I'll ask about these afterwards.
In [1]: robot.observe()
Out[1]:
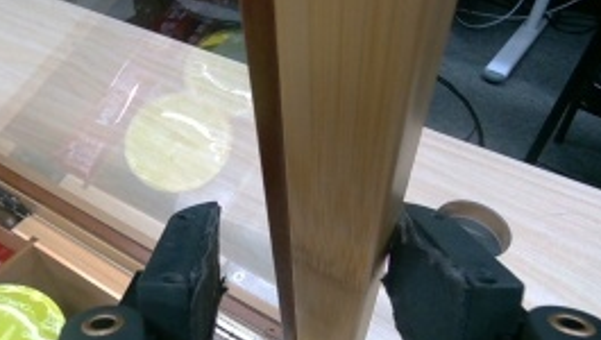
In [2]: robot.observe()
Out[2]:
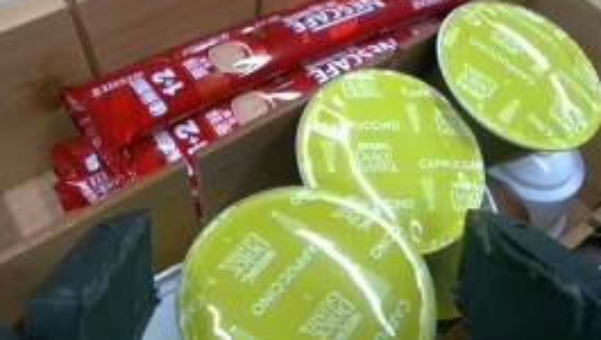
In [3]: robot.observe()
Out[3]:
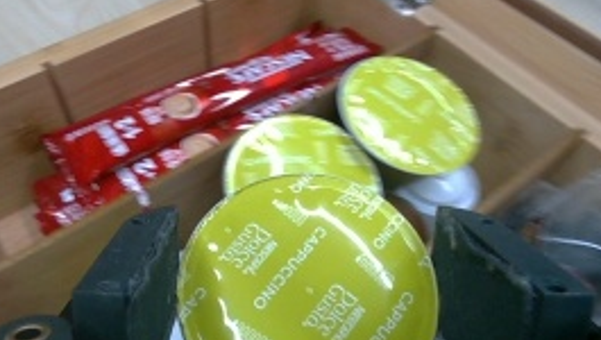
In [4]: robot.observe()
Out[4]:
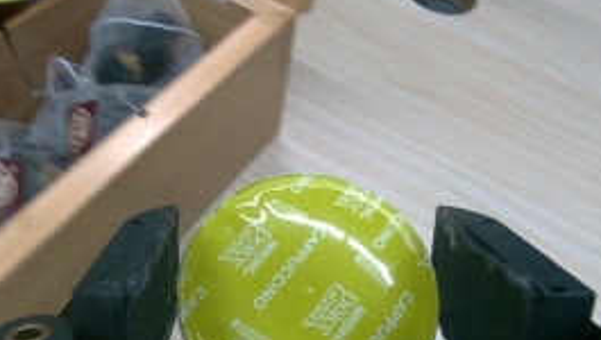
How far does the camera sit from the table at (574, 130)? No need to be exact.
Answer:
About 295 mm
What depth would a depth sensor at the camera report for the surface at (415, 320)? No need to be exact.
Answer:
About 90 mm
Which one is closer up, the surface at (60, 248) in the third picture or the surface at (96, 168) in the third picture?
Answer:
The surface at (60, 248) in the third picture
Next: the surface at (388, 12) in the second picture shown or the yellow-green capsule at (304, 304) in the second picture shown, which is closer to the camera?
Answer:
The yellow-green capsule at (304, 304) in the second picture shown
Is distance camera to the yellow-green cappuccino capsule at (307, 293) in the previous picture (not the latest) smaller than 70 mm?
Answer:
No
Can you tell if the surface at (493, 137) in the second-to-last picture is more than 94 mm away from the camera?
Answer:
Yes
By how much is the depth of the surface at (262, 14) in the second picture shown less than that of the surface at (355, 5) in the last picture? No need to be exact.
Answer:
138 mm
